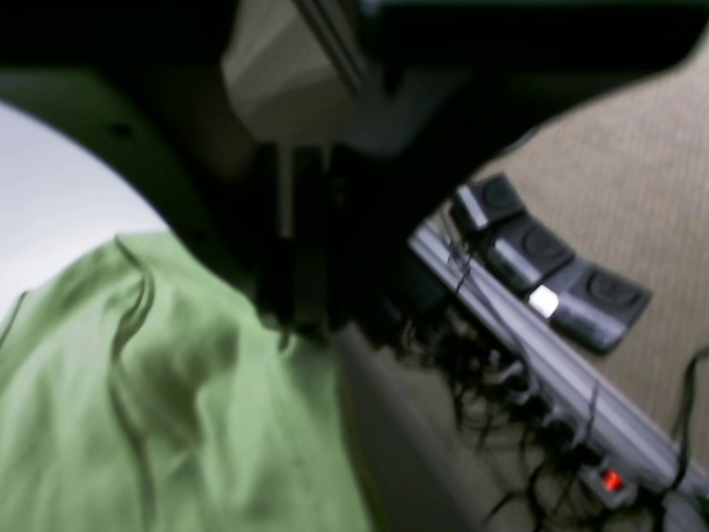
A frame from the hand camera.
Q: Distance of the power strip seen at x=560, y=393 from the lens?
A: Roughly 77.6 centimetres.
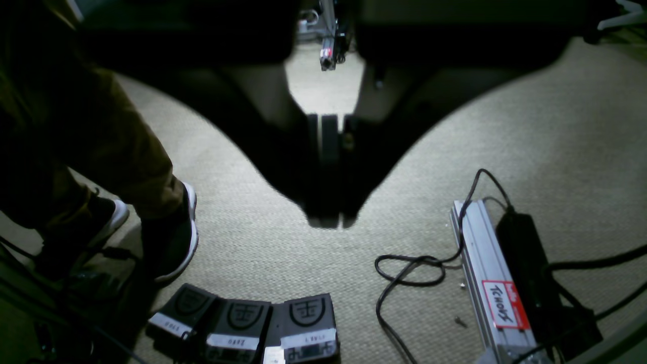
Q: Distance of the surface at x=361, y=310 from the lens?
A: Roughly 54.9 centimetres.
